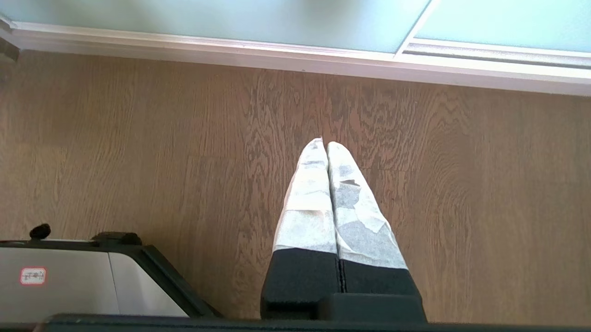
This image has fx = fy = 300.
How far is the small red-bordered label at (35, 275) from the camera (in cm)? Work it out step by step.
Physical size ≈ 3.2 cm
Edges: (20, 275), (46, 275)
Size in the image = 46 - 20 = 26 px
Depth = focal length · physical size / size in the image = 300 · 3.2 / 26 = 36.9 cm
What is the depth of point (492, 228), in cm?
68.1
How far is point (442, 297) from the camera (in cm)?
65.4
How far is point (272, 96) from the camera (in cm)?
70.2
